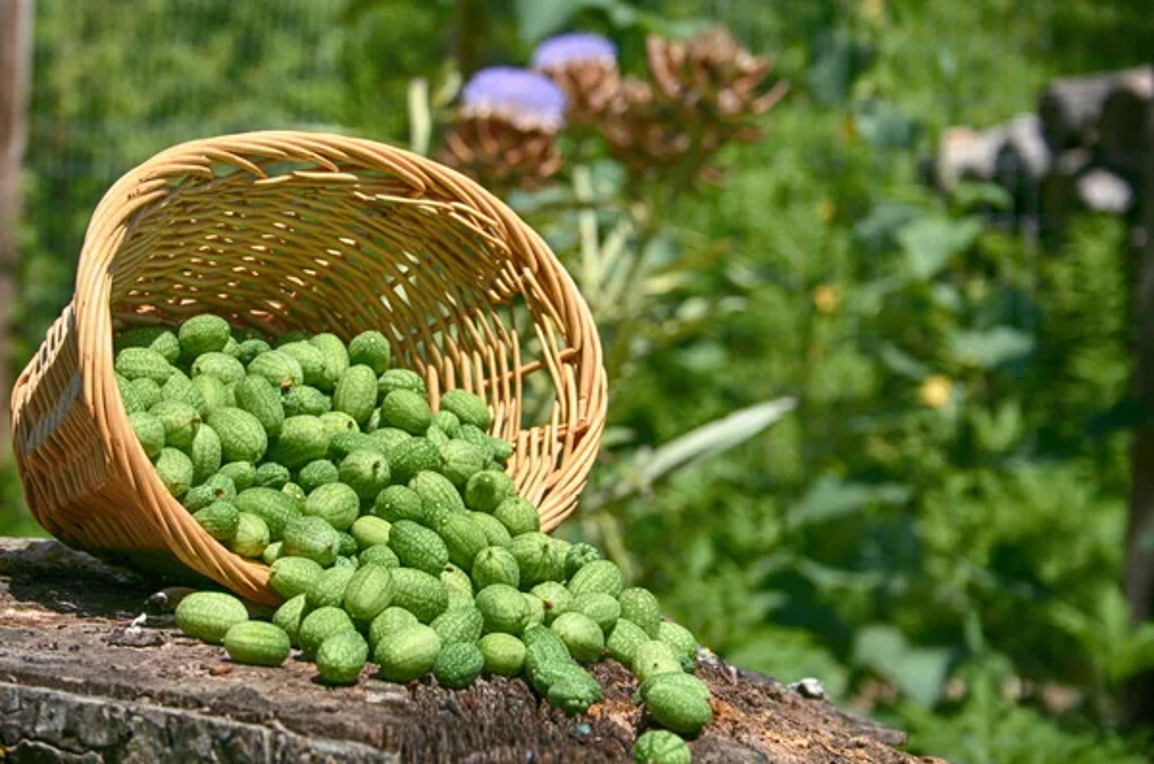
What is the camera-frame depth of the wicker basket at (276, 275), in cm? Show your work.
Edge pixels: (11, 390), (609, 390)
Real size across the view ≈ 27.7 cm
Size in the image = 609 - 11 = 598 px
Focal length ≈ 3410 px
Depth = focal length × real size / size in the image = 3410 × 27.7 / 598 = 158.0 cm
